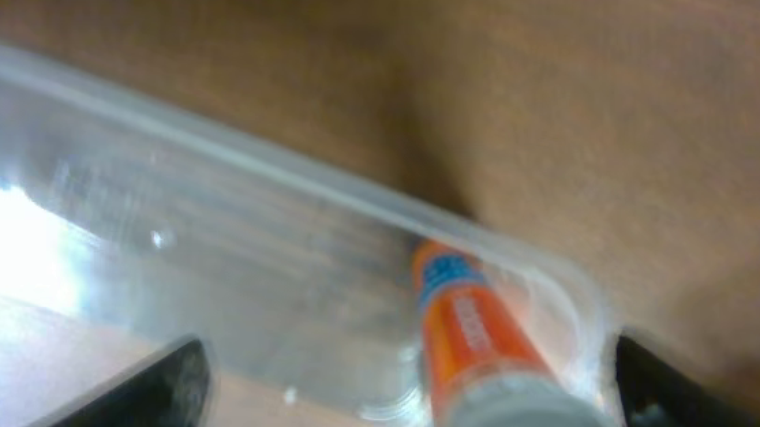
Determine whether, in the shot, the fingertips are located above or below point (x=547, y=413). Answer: Above.
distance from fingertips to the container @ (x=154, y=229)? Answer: 16.8 cm.
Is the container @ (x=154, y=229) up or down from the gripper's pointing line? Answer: Down.
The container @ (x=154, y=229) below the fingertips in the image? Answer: No.
